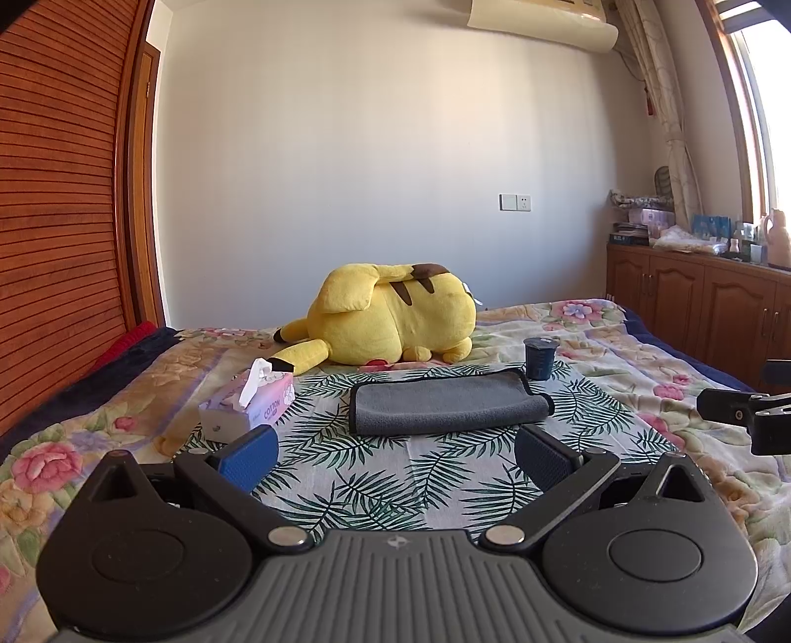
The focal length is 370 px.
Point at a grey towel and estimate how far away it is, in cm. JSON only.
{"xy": [470, 402], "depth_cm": 55.3}
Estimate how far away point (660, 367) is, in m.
0.707
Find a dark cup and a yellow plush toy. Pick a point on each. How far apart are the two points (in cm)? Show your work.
Dark cup: at (539, 349), depth ≈ 63.4 cm
Yellow plush toy: at (369, 311), depth ≈ 79.0 cm
Gap in the image plane ≈ 32.8 cm
Depth gap = 79.0 − 63.4 = 15.6 cm
Straight-line distance = √(gap in the image plane² + depth gap²) = √(32.8² + 15.6²) = 36.3 cm
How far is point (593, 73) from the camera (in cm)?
152.4
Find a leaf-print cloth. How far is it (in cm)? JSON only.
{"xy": [451, 481], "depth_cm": 39.2}
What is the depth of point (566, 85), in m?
1.557
